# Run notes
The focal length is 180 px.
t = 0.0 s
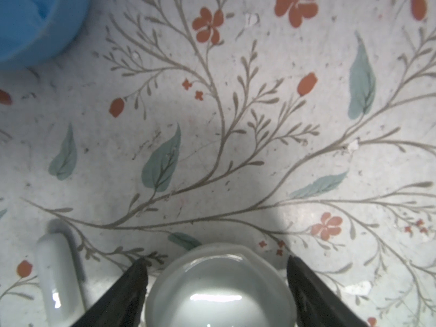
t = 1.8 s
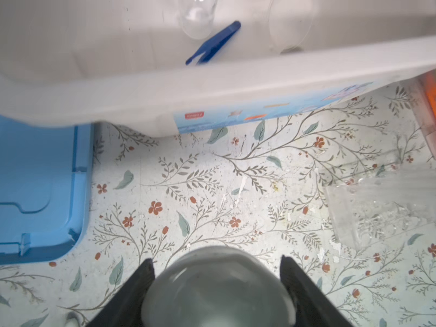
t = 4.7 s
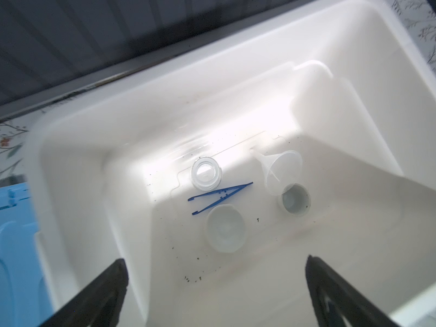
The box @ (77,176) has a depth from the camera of 16 cm.
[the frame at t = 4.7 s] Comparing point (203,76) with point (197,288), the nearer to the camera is point (203,76).
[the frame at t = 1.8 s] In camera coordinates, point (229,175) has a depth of 25 cm.
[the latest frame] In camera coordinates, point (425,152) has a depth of 17 cm.
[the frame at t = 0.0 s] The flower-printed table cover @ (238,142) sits 9 cm from the camera.
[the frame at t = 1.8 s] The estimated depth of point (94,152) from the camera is 23 cm.
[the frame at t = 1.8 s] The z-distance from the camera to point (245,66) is 8 cm.
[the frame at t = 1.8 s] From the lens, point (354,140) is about 28 cm away.
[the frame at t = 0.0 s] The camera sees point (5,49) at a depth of 7 cm.
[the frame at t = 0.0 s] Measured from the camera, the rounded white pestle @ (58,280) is 9 cm away.
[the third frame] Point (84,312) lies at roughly 6 cm from the camera.
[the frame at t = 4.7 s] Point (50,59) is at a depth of 30 cm.
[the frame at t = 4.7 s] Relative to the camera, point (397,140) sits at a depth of 19 cm.
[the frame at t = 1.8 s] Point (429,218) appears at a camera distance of 28 cm.
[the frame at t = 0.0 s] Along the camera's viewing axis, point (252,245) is 10 cm out.
